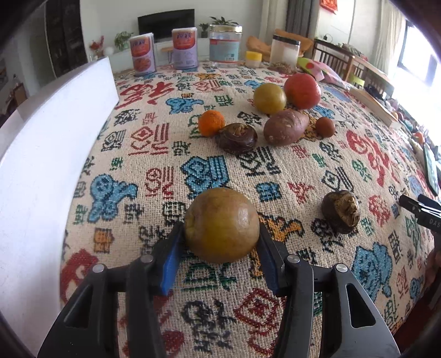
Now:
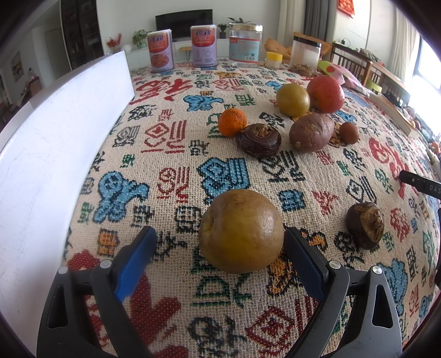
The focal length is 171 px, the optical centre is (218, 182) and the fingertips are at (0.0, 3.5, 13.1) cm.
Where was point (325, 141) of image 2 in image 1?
[299, 134]
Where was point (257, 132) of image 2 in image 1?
[234, 131]
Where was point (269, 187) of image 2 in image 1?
[247, 181]
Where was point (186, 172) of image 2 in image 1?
[170, 171]
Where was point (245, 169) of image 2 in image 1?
[225, 166]
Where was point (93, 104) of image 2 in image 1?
[81, 111]
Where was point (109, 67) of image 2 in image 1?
[94, 74]
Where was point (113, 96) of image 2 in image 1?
[98, 103]
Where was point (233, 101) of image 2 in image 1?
[212, 102]
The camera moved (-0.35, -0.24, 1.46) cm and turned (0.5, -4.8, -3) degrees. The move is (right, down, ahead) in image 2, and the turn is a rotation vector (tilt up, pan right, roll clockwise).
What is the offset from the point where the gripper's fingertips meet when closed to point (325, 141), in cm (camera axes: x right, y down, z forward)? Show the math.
Same point in image 1: (299, 134)
Lens distortion: too large to triangulate
Estimated depth ≈ 14.7 cm
Right of the camera ≈ 11.1 cm
Down from the camera ≈ -4.2 cm
From the fingertips = (right, down, depth) - fingertips = (11.1, -4.2, 14.7) - (0.0, 3.5, 13.1) = (11.1, -7.7, 1.6) cm
Between the fingers? no
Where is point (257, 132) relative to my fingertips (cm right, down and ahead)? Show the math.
Same point in image 1: (234, 131)
Lens distortion: small
Without the rotation = (234, 131) rotated by (-0.5, 4.8, 3) degrees = (251, 133)
Shift in x = 251 - 257 = -6 px, too small to triangulate
Estimated depth ≈ 15.2 cm
Right of the camera ≈ 3.7 cm
Down from the camera ≈ -4.7 cm
From the fingertips = (right, down, depth) - fingertips = (3.7, -4.7, 15.2) - (0.0, 3.5, 13.1) = (3.7, -8.2, 2.1) cm
Between the fingers? no
